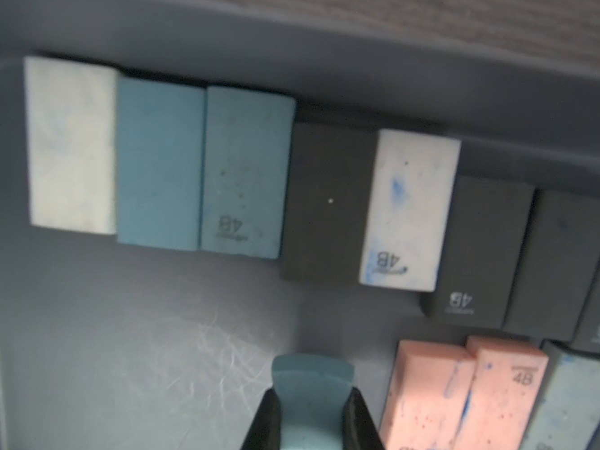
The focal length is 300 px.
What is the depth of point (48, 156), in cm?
8.3
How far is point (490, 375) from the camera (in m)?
0.101
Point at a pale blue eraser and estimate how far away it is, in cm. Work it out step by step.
Position in the image: (248, 118)
Opposite edges: (204, 168), (287, 177)
Size in the image = √((287 - 204)² + (177 - 168)²) = 83 px
Actual size ≈ 2.4 cm
Depth = focal length · actual size / size in the image = 300 · 2.4 / 83 = 8.7 cm
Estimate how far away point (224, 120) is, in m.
0.084
